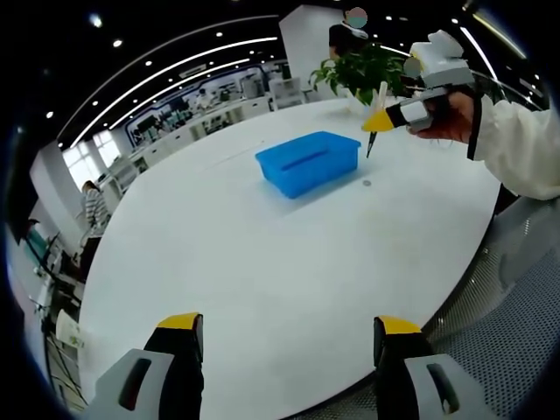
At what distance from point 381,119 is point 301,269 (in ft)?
0.686

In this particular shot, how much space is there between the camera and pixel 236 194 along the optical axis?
0.340 m

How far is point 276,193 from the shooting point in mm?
315

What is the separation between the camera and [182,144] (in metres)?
2.030

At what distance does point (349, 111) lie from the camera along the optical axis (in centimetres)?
69.7

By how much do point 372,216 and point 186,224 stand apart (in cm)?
31.7

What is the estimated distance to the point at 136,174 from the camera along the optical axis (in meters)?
1.923

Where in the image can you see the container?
(306,161)

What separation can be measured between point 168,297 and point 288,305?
0.562 ft

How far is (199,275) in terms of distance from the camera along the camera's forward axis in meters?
0.222

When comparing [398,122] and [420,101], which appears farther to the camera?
[398,122]

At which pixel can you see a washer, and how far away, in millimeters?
(367, 184), 288 millimeters

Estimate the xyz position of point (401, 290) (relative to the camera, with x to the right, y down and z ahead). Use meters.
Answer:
(0.114, 0.065, 0.159)

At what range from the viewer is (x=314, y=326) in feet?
0.509

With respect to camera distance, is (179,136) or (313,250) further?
(179,136)

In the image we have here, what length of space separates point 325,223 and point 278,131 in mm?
489

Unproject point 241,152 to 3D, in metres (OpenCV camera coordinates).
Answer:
(-0.150, -0.225, 0.508)

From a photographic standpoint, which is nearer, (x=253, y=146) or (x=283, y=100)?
(x=253, y=146)

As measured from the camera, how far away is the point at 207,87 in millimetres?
3671
